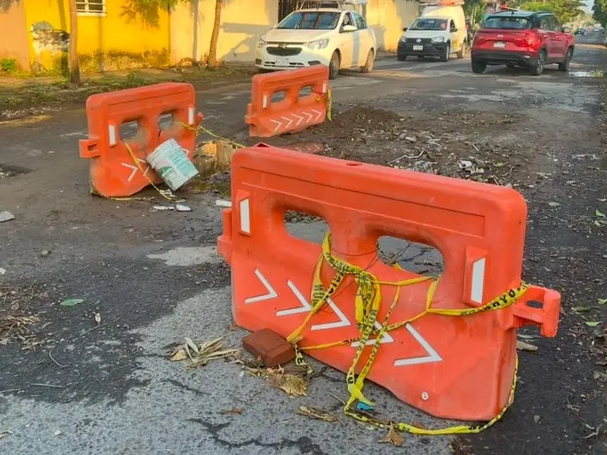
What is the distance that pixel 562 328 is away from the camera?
13.6 ft

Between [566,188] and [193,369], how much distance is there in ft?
17.9

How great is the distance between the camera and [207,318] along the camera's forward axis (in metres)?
4.05

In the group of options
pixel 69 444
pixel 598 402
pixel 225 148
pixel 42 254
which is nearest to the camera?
pixel 69 444

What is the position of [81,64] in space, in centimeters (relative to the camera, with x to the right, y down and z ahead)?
(-588, -433, 1744)

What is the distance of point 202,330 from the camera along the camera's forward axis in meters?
3.90

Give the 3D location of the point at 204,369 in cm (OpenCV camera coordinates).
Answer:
(-52, 74, 345)

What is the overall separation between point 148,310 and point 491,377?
7.06ft

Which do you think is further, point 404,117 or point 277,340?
point 404,117

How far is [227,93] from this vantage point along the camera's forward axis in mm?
14829

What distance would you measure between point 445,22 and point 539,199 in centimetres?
2125

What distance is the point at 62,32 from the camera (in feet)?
54.6

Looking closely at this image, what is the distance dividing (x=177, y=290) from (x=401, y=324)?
184 cm

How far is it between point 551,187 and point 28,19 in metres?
13.5

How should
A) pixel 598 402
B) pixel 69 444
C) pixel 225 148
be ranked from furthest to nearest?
pixel 225 148
pixel 598 402
pixel 69 444

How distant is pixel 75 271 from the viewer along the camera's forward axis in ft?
15.7

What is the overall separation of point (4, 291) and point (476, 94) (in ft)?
41.8

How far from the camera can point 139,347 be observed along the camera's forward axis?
3.67 metres

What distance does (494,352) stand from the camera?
117 inches

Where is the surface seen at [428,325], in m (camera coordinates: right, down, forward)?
(0.59, 0.46, 3.15)

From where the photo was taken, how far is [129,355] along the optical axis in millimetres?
3576

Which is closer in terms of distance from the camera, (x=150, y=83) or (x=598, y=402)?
(x=598, y=402)

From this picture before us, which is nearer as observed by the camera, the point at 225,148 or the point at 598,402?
the point at 598,402
